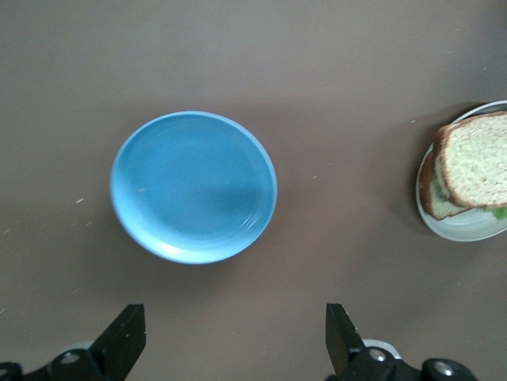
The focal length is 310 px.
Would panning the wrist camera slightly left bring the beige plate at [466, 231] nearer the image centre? No
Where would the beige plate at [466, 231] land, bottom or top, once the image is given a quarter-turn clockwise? Bottom
